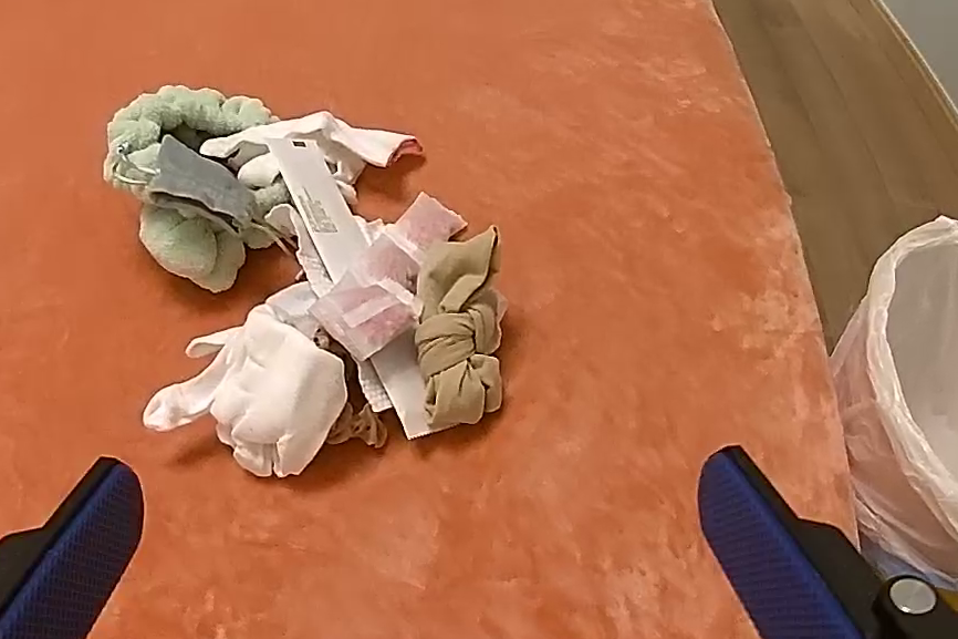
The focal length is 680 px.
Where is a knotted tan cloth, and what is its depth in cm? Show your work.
Location: (458, 329)
Edges: (458, 243), (458, 424)
Size in pixels = 424 - 243 = 181 px
Actual size ~ 10.0 cm
Distance from the camera = focal length * actual size / size in pixels = 680 * 10.0 / 181 = 37.6 cm
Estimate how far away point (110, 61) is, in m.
0.691
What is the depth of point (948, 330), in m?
0.442
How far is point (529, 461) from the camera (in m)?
0.362
